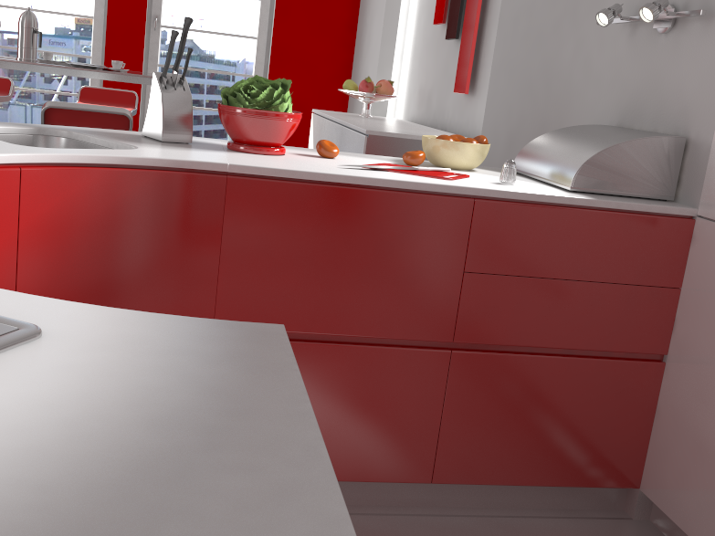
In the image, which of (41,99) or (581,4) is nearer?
(581,4)

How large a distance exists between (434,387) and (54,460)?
1698 millimetres

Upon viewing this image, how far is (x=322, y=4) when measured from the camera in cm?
651

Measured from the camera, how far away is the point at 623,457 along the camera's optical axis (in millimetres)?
2241

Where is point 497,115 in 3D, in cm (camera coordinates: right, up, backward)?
(60, 66, -349)

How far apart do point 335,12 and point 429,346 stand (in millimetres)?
5042

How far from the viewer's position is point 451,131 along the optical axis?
15.5 feet

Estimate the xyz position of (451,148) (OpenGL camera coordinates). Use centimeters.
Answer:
(27, 34, -230)

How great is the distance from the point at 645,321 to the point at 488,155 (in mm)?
1543

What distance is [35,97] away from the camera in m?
6.37

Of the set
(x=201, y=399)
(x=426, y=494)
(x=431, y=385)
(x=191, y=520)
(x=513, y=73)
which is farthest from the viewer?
(x=513, y=73)

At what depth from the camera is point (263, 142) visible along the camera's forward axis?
2110 millimetres

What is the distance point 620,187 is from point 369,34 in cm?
434

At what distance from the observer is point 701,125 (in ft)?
6.91

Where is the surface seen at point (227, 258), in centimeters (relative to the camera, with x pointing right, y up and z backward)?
(-30, 2, -189)

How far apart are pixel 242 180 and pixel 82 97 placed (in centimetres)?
405

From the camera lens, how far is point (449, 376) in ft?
6.82

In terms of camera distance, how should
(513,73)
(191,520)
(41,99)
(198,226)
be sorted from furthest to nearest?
(41,99) → (513,73) → (198,226) → (191,520)

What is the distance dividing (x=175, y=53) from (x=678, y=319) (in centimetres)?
528

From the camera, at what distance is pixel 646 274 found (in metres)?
2.12

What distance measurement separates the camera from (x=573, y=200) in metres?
2.03

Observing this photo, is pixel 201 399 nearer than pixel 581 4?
Yes

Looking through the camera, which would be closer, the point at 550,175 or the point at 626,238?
the point at 626,238
